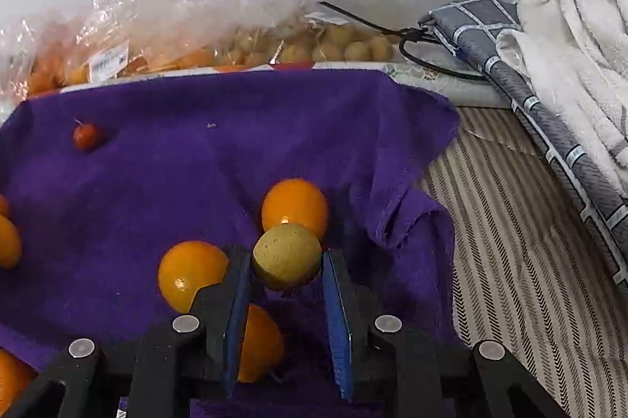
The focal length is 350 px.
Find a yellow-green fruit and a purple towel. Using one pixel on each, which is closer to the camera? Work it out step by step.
Yellow-green fruit: at (287, 253), depth ≈ 11.4 cm
Purple towel: at (191, 157), depth ≈ 21.9 cm
Depths: 11.4 < 21.9
Closer to the camera: yellow-green fruit
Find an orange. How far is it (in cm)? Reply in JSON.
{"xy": [191, 265], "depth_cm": 13.1}
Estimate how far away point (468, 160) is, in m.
0.202
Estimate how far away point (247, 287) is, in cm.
10.0
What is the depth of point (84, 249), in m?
0.174
